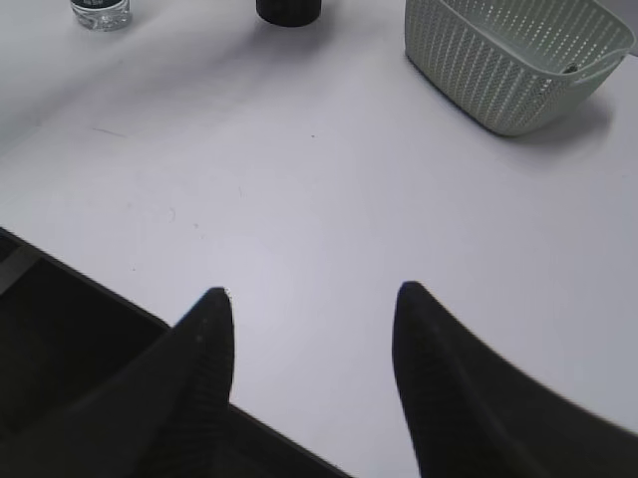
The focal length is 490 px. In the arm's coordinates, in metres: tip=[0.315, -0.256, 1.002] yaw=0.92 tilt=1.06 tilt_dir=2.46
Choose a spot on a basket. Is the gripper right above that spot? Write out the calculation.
Basket: pixel (516, 62)
Where the gripper would land: (296, 477)
Error right in the image ~ 0.184 m
Error up in the image ~ 0.303 m
Image right, in the arm's axes = (cos(yaw), sin(yaw)) = (cos(0.92), sin(0.92)) = (0.606, 0.796)
Image up, in the arm's axes = (-sin(yaw), cos(yaw)) = (-0.796, 0.606)
Move = error right * image right + error up * image up = 0.184 * (0.606, 0.796) + 0.303 * (-0.796, 0.606) = (-0.130, 0.330) m
Goal = tip + move = (0.315, -0.256) + (-0.130, 0.330) = (0.185, 0.074) m
Length of the move = sqrt((-0.130)**2 + 0.330**2) = 0.355 m
Lined up (within 0.02 m)? 0.355 >= 0.02, so no
